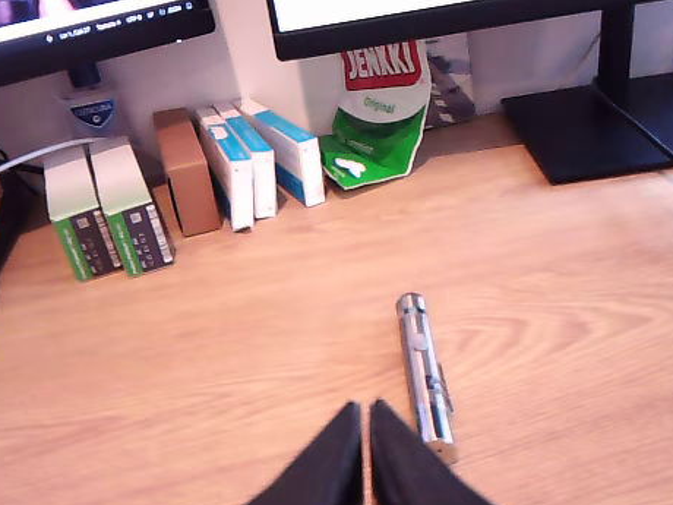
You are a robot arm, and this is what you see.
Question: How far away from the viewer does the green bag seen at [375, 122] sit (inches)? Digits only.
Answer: 22.6

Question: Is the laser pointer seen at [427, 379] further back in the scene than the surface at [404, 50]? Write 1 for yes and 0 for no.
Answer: 0

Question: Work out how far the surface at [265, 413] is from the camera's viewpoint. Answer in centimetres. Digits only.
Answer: 31.7

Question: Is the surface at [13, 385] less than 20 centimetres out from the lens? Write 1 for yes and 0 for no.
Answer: 0

